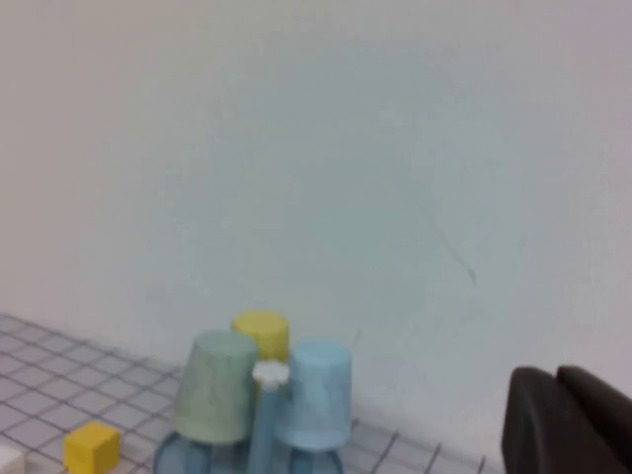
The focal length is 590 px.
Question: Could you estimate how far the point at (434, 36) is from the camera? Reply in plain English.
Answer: Close to 52.7 centimetres.

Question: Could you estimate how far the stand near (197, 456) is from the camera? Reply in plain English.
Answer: Close to 50.6 centimetres.

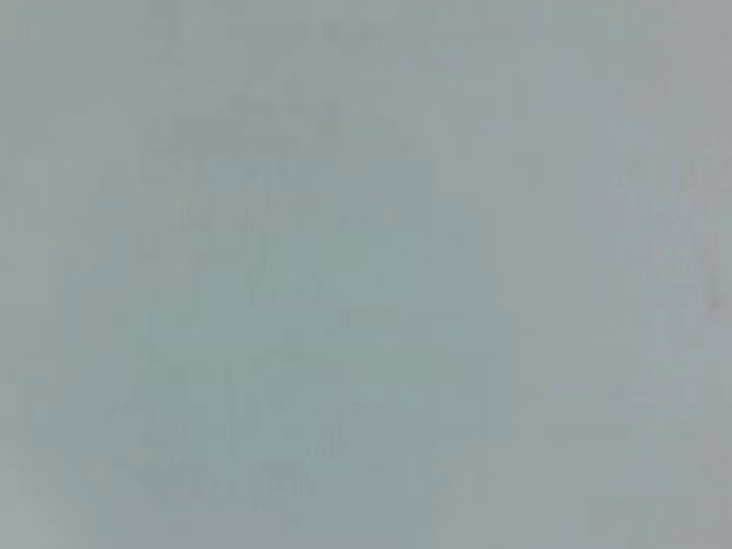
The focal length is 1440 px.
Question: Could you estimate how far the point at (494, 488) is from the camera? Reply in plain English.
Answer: Close to 66.9 centimetres.

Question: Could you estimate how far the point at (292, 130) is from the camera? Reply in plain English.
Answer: Close to 67.8 centimetres.

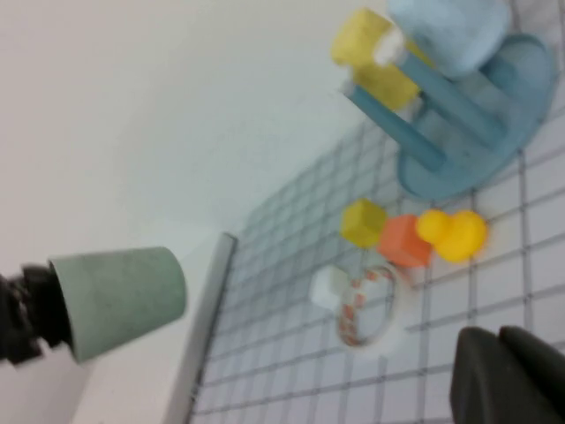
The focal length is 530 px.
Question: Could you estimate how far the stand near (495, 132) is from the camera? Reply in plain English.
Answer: Close to 43.6 centimetres.

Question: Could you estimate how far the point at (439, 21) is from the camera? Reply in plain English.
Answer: Close to 41.1 centimetres.

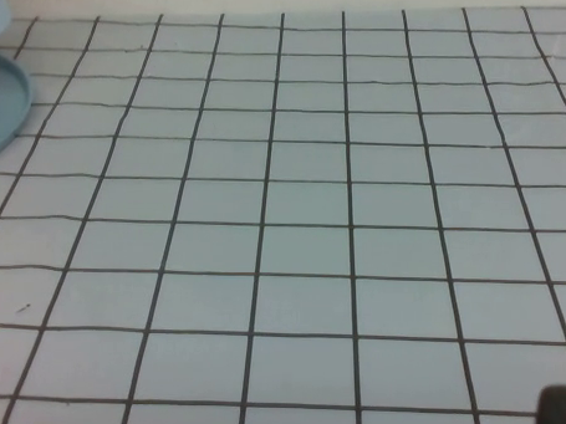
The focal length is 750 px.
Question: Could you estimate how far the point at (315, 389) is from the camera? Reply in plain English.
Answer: Close to 30.4 centimetres.

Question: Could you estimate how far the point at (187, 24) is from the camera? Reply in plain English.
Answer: Close to 54.5 centimetres.

